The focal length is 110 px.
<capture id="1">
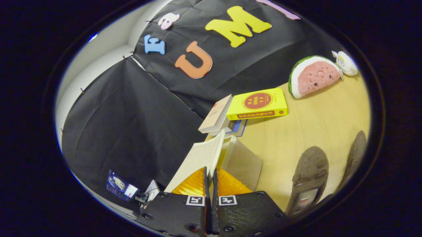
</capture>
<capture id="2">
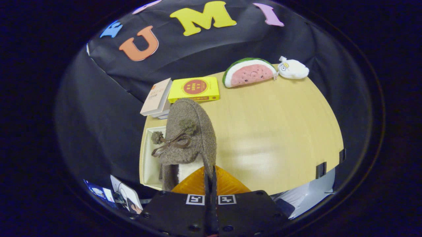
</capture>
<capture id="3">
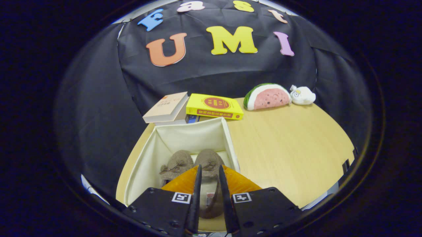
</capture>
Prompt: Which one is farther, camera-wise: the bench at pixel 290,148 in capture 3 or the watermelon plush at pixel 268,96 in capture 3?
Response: the watermelon plush

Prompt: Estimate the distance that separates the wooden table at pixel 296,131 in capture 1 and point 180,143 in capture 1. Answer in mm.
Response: 1005 millimetres

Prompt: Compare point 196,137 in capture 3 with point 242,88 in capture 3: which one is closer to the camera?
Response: point 196,137 in capture 3

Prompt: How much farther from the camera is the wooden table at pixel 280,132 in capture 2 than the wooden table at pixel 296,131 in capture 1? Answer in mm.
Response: 101 millimetres

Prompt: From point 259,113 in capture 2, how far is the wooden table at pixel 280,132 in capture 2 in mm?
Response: 133 millimetres

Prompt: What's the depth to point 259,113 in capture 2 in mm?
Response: 446 millimetres

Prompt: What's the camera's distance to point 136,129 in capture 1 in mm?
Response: 856 millimetres

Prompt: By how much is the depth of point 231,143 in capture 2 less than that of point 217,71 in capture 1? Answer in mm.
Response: 310 millimetres

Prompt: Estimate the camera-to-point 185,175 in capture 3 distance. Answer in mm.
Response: 107 millimetres

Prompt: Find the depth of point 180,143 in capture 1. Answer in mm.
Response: 1027 millimetres

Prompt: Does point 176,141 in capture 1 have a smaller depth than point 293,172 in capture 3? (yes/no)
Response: no

